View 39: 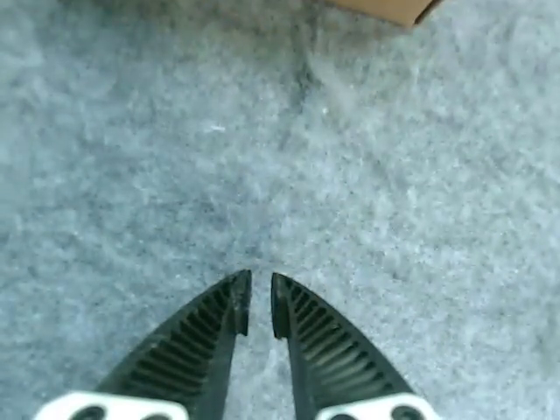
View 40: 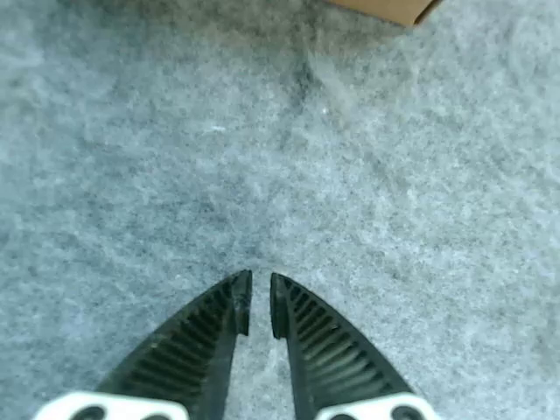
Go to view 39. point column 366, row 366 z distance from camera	8.6 centimeters
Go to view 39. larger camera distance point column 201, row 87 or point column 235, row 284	point column 201, row 87
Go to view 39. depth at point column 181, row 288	12.5 centimeters
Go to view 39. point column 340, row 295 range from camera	13.3 centimeters
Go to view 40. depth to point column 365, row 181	13.7 centimeters
